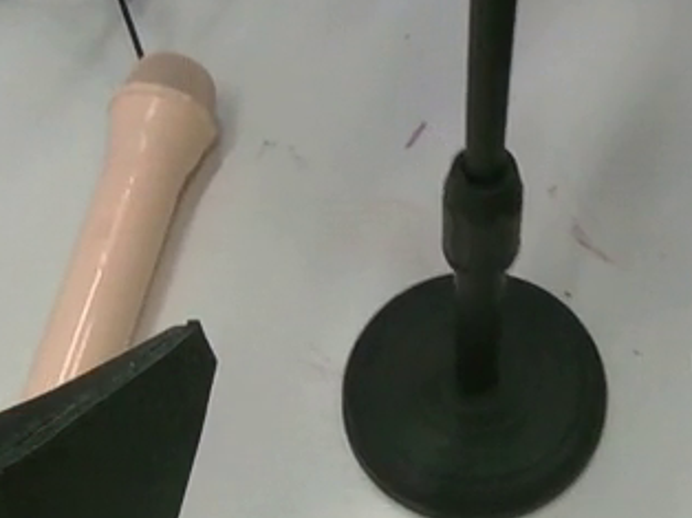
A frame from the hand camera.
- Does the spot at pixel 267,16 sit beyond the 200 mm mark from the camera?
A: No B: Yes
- B
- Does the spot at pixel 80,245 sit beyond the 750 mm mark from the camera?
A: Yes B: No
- B
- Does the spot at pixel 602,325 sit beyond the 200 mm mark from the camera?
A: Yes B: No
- A
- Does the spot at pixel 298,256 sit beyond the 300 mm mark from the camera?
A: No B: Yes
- B
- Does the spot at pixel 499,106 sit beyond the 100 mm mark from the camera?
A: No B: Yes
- B
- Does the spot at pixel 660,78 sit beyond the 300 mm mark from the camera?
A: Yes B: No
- A
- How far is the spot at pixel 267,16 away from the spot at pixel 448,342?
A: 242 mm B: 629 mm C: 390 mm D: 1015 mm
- A
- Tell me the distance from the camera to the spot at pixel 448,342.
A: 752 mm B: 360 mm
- B
